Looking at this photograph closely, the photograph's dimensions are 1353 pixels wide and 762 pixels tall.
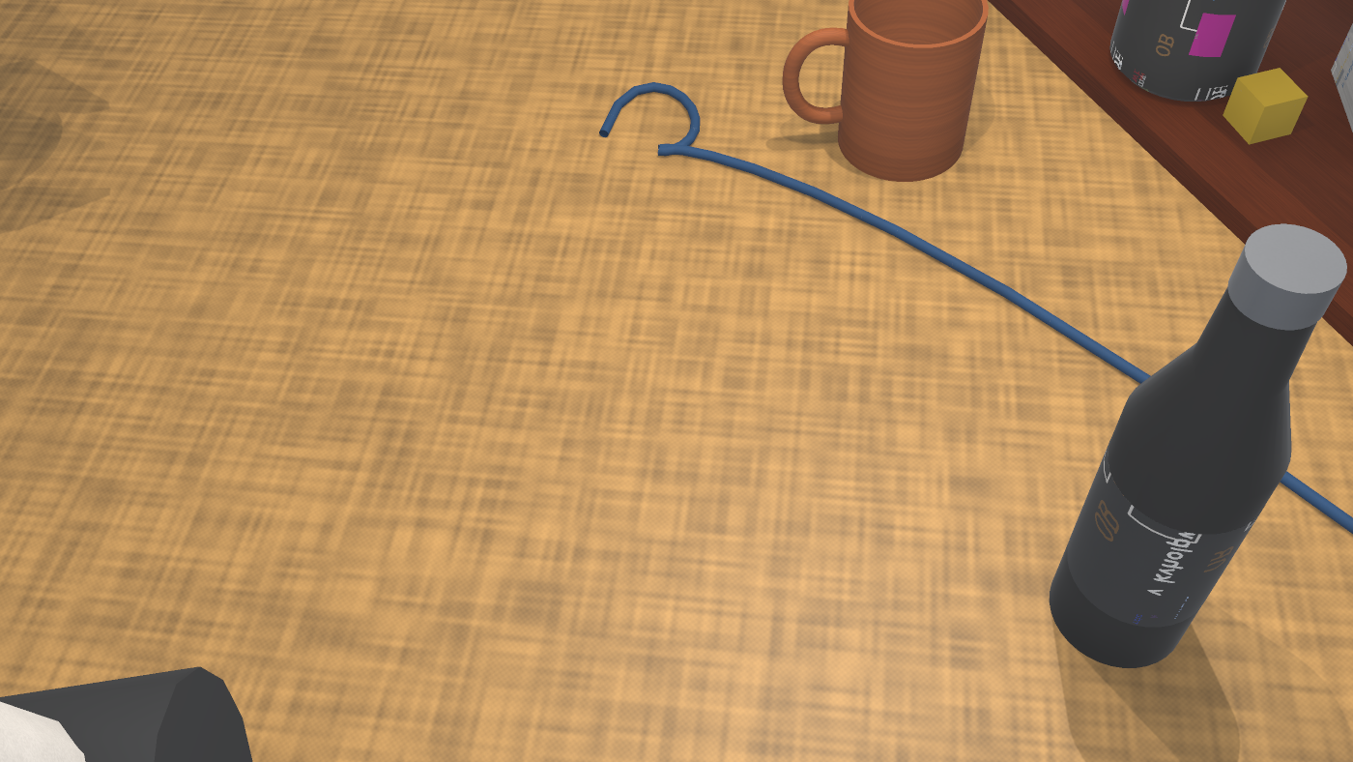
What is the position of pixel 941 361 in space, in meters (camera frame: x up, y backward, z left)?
(0.011, -0.655, -0.142)

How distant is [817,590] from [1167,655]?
6.22 inches

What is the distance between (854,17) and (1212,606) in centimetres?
36.2

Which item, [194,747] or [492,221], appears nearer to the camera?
[194,747]

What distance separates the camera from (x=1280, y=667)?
540 mm

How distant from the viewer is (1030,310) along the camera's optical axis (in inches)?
26.32

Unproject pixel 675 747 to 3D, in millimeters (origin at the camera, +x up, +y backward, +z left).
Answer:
(-159, -529, 1)

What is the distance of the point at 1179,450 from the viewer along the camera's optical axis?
43.1cm

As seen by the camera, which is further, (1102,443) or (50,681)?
(1102,443)

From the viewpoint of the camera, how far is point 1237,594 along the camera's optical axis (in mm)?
563

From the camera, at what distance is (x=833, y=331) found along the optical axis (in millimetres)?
671

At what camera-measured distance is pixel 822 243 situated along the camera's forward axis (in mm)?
712

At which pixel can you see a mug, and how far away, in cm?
[899, 83], 68.6 cm

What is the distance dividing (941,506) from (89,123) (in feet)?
1.990

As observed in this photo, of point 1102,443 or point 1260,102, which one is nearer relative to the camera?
point 1102,443

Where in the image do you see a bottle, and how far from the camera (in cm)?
(1194, 458), 42.9 cm

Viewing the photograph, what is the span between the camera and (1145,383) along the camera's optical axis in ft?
1.493

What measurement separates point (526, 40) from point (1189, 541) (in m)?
0.571

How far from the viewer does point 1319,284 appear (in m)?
0.372
